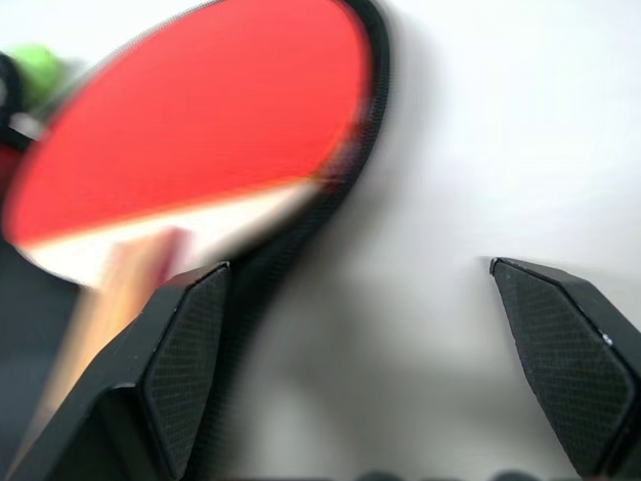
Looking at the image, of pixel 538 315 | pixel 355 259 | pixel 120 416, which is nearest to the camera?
pixel 120 416

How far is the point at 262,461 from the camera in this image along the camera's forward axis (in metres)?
0.096

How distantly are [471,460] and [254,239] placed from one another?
0.073 m

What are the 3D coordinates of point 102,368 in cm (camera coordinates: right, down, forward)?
(-3.2, 1.9, 5.9)

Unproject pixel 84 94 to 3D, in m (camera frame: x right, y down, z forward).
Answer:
(-0.127, -0.078, 0.213)

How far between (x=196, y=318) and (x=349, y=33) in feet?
0.349

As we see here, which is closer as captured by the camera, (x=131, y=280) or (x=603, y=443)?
(x=603, y=443)

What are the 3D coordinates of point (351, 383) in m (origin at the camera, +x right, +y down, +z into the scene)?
(0.008, 0.035, 0.099)

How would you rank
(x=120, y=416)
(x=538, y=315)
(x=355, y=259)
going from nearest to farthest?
1. (x=120, y=416)
2. (x=538, y=315)
3. (x=355, y=259)

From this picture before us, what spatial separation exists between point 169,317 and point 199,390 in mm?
18

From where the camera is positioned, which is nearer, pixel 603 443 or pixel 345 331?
pixel 603 443

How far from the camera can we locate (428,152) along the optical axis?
122 millimetres

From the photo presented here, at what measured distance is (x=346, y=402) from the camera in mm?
97

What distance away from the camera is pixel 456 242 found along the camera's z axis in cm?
10.9

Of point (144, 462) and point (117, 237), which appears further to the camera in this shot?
point (117, 237)

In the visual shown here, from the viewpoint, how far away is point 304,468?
0.305 ft

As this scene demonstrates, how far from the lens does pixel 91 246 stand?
136mm

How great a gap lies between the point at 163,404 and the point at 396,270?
0.067 metres

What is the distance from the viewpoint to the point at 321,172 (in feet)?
0.361

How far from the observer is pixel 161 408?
0.062m

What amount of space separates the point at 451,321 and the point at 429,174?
0.144ft

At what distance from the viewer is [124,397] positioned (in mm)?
57

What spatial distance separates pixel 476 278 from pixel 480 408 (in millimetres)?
31
